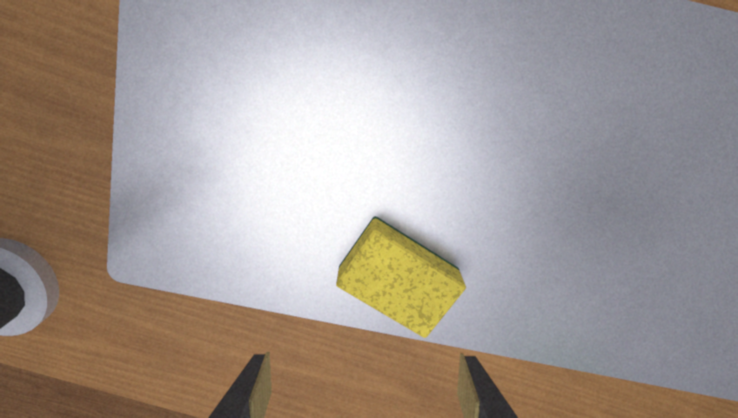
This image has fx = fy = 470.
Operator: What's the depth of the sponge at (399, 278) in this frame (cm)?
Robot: 39.3 cm
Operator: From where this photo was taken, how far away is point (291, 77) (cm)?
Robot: 38.0 cm
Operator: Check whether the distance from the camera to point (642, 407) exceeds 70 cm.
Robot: nope
